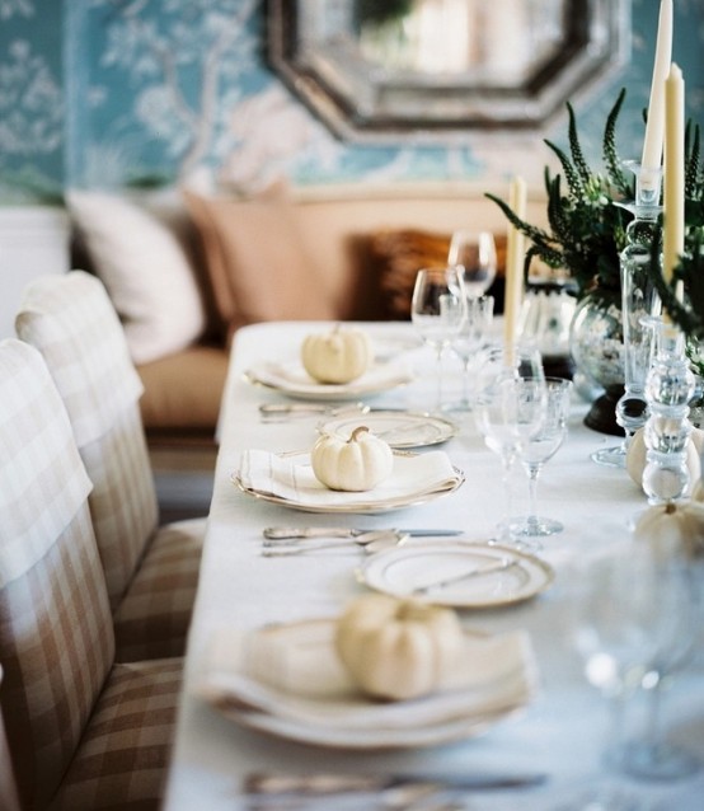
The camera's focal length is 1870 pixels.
The wine glass at (634,645) is approximately 0.09 m in width.
The estimated width of the cream taper candle at (672,173) is 0.02 m.
If the wine glass at (634,645) and the dinner knife at (384,782) were placed side by side, the bigger would be the dinner knife.
Measured from the camera, the farther of the wine glass at (634,645) and the glass candlestick holder at (636,308) is the glass candlestick holder.
Of the folded linen napkin at (332,693) and the glass candlestick holder at (636,308), the object with the longer maximum extent is the glass candlestick holder.
Of the cream taper candle at (672,173) and the dinner knife at (384,782), the more remote from the camera is the cream taper candle.
The distance between the camera and the folded linen napkin at (332,693) comes out to 1.51 m.
